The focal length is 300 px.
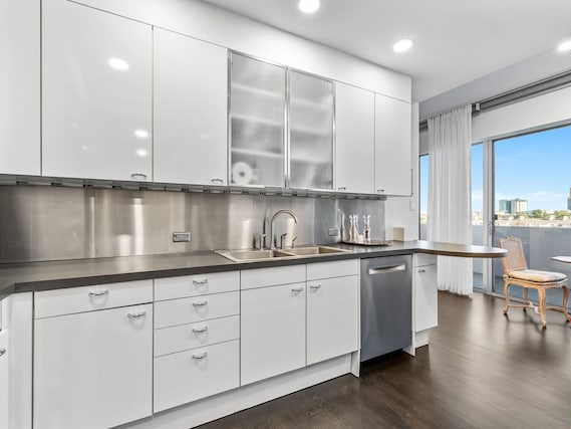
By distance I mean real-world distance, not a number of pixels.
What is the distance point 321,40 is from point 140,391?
9.12ft

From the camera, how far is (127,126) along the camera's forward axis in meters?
1.84

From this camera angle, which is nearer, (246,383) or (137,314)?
(137,314)

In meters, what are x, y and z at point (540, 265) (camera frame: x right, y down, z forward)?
(3.36, 0.67, 3.88)

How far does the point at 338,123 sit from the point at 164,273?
1.89m

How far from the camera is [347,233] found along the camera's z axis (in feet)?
9.87

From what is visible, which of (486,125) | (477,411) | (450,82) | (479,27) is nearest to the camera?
(477,411)

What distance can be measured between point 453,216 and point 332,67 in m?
3.09

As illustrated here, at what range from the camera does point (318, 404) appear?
6.35 ft

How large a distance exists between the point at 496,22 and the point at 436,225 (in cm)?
309

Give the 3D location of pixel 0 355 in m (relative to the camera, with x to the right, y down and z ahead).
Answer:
(-1.11, 0.55, 1.18)

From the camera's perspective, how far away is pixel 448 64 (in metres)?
2.86

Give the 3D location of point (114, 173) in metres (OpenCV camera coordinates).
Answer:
(-1.03, -0.25, 1.81)

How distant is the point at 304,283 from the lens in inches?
81.1

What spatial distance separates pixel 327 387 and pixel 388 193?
5.97 feet

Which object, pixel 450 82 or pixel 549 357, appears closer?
pixel 549 357

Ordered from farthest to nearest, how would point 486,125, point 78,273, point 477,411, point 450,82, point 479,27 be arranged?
point 486,125 → point 450,82 → point 479,27 → point 477,411 → point 78,273

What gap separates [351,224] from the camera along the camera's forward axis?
2978 millimetres

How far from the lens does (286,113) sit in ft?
7.82

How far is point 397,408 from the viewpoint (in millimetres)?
1876

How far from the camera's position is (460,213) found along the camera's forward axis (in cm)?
437

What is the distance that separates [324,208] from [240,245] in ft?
3.04

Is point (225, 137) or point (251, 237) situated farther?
point (251, 237)
